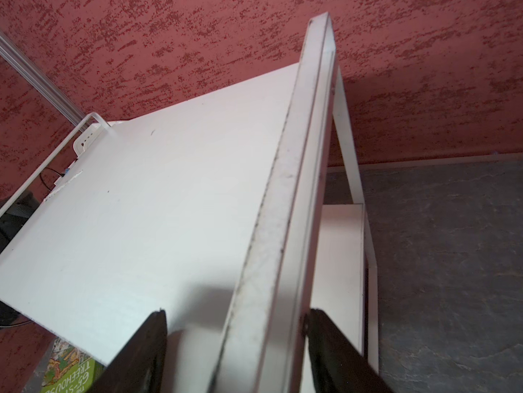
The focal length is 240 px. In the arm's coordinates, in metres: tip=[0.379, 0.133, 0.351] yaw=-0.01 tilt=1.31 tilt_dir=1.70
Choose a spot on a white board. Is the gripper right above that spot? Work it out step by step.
White board: at (134, 242)
Going straight down, the gripper lands at: (234, 325)
Error right in the picture ≈ -0.057 m
Error up in the picture ≈ 0.046 m
Picture right, in the arm's axes = (cos(yaw), sin(yaw)) = (cos(-0.01), sin(-0.01)) = (1.000, -0.010)
Picture up, in the arm's axes = (-sin(yaw), cos(yaw)) = (0.010, 1.000)
Move = error right × picture right + error up × picture up = -0.057 × (1.000, -0.010) + 0.046 × (0.010, 1.000) = (-0.057, 0.047) m
Goal = tip + move = (0.379, 0.133) + (-0.057, 0.047) = (0.322, 0.180) m
Length of the move = √((-0.057)² + 0.047²) = 0.074 m
Lined up (within 0.02 m)? 0.074 ≥ 0.02, so no
